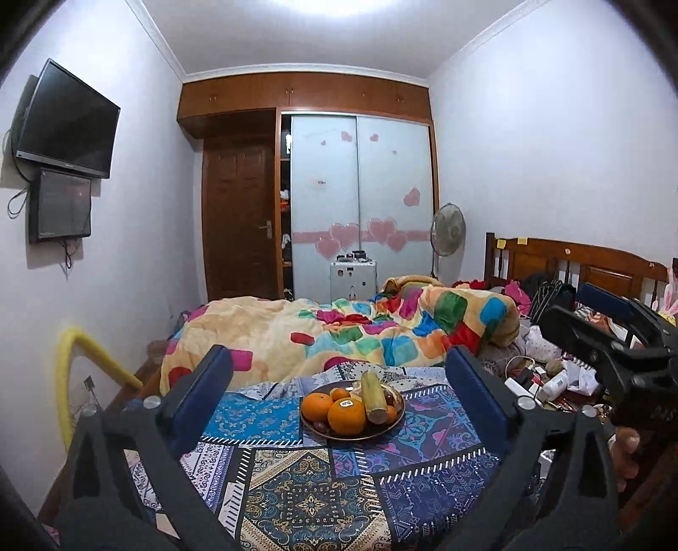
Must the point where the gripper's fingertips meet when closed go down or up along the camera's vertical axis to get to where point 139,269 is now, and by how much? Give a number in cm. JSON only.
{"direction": "up", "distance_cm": 6.2}

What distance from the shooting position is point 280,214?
2160mm

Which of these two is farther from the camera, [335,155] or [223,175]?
[223,175]

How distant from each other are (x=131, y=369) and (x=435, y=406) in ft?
5.572

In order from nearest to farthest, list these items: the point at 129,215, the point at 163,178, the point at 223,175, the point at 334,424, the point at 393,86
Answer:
the point at 334,424, the point at 129,215, the point at 163,178, the point at 393,86, the point at 223,175

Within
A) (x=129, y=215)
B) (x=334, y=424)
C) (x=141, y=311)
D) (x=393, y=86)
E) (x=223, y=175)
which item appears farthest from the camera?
(x=223, y=175)

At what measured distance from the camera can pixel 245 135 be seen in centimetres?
253.4

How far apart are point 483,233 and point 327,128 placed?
1.645 metres

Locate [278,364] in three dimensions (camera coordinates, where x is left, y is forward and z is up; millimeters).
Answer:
(179, 713, -266)

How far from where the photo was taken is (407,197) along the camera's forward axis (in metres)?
2.358

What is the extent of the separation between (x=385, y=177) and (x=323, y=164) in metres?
0.582

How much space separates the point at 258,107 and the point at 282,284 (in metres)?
1.658

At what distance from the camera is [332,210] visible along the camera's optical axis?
2282 mm

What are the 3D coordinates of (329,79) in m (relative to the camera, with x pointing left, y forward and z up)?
(0.096, 2.022, 1.882)

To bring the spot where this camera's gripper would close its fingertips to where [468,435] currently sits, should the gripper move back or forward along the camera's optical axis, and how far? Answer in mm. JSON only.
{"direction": "forward", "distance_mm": 209}

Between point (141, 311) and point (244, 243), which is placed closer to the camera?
point (141, 311)

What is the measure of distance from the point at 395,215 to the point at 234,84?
2.060 metres

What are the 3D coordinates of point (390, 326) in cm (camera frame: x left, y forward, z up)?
(-19.0, 95.5, -20.0)

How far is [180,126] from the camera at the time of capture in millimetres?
1936

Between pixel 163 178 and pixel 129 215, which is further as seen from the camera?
pixel 163 178

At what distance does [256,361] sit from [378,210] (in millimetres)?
1920

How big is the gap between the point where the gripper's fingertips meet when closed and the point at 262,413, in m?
0.421

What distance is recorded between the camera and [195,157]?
2.459 metres

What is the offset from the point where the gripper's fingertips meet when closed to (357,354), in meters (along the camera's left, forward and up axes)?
(-0.056, 0.643, -0.215)

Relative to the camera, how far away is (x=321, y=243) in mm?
2306

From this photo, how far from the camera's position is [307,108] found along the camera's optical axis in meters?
2.044

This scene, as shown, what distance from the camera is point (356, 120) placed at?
217.2cm
